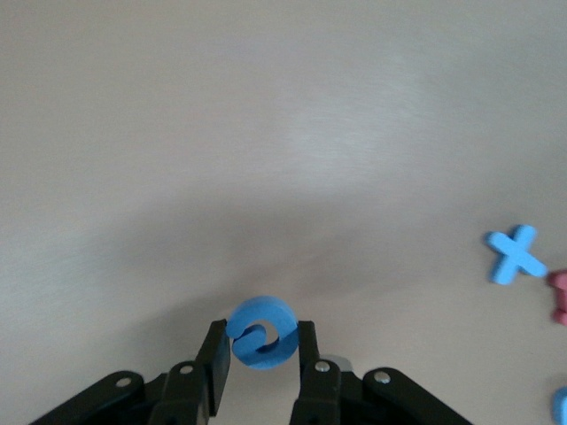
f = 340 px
Question: Estimate the distance between the camera and pixel (353, 212). Give it in centimeters.
Answer: 20.4 cm

Question: Range to pixel (169, 29) (centimeters)?
Answer: 19.6 cm

Question: How far away does pixel (200, 17) sit from the point where this was shot (centimeters)?
Answer: 19.6 cm

Question: Range to pixel (236, 58) (centimeters)?
Answer: 19.7 cm

Question: Depth of pixel (316, 63) from the viewer (centimeters)?
Answer: 19.7 cm

Question: In the actual world, pixel (316, 63) is how far from pixel (236, 58) (centimeters)?
Answer: 4.6 cm

Question: Camera-to-pixel (267, 359) range (centimeters)?
Answer: 14.4 cm

Question: Looking at this photo, what's the depth of pixel (115, 395) (centimeters)?
Answer: 10.1 cm

